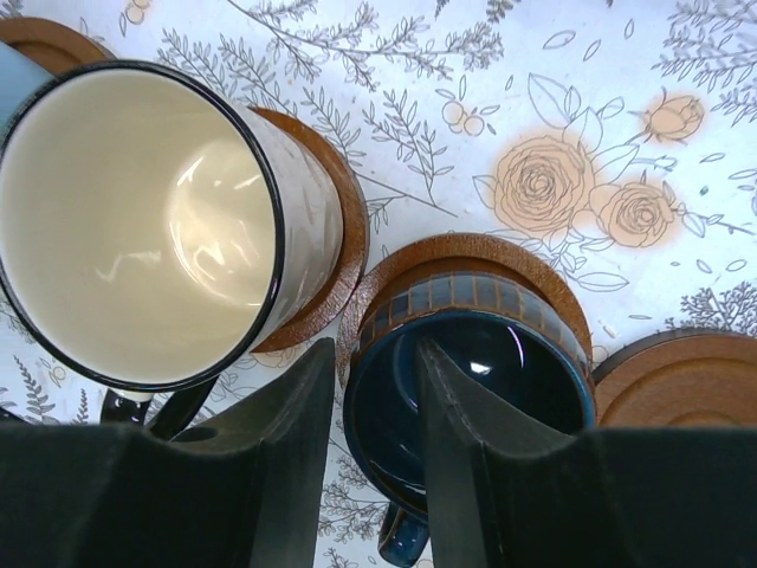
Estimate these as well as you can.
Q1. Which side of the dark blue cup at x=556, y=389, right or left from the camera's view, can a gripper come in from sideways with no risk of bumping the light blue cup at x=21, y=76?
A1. right

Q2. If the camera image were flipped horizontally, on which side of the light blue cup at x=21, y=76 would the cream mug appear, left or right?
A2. left

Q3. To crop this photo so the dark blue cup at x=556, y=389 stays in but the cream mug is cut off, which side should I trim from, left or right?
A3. left

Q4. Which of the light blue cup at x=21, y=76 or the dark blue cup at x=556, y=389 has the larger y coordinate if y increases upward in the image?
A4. the light blue cup

